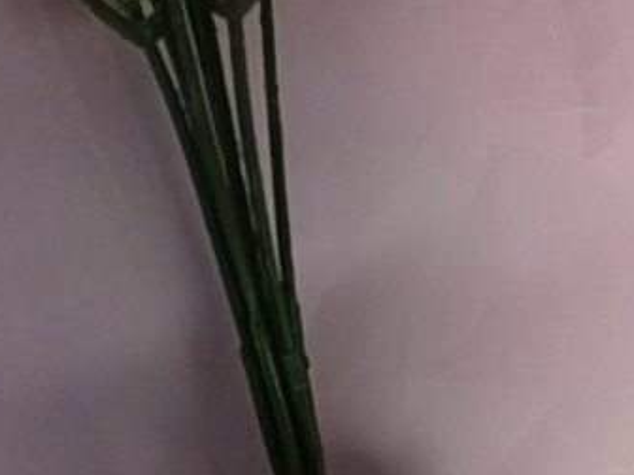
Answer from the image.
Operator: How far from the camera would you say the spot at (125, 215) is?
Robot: 10.6 cm
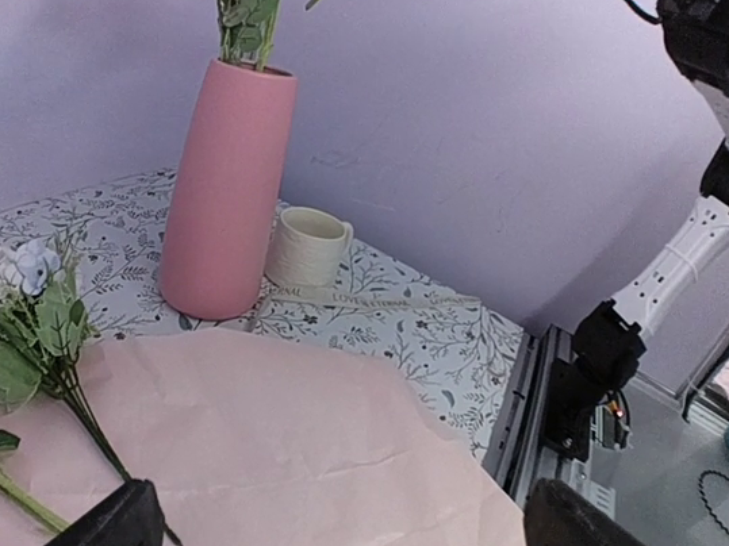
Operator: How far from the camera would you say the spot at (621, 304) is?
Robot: 49.3 cm
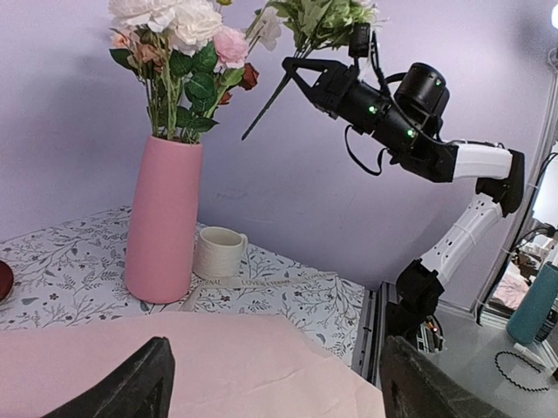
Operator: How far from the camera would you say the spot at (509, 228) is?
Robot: 60.6 cm
